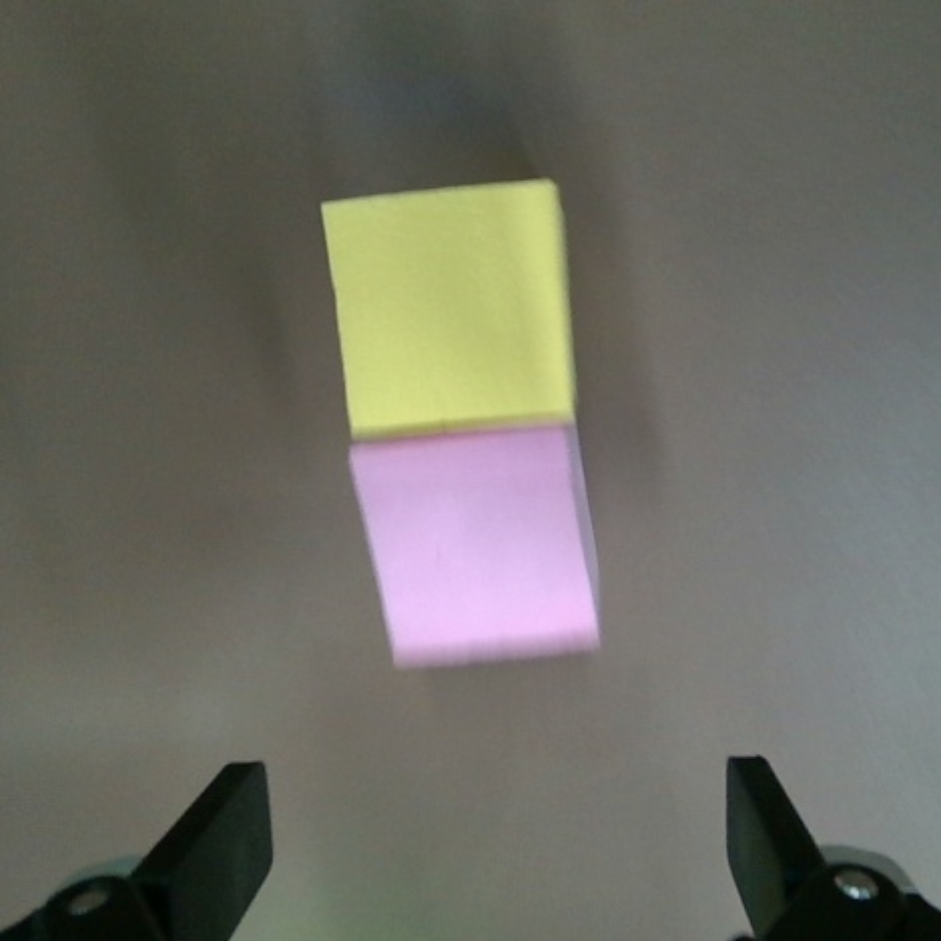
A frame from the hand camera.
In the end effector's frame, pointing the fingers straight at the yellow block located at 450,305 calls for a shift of 1.6 cm to the left and 10.2 cm up.
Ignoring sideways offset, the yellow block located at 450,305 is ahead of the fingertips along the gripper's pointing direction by 5.7 cm.
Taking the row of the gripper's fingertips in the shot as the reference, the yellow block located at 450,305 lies above it.
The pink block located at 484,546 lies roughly 6.8 cm from the fingertips.
